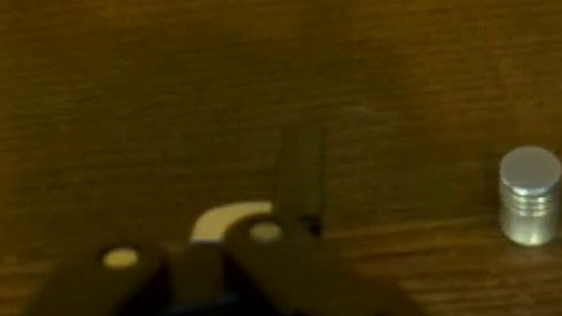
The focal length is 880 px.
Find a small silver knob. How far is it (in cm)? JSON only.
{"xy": [530, 196], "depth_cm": 17.3}
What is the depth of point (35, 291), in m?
0.182
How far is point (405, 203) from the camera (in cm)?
18.8
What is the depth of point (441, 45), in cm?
22.5
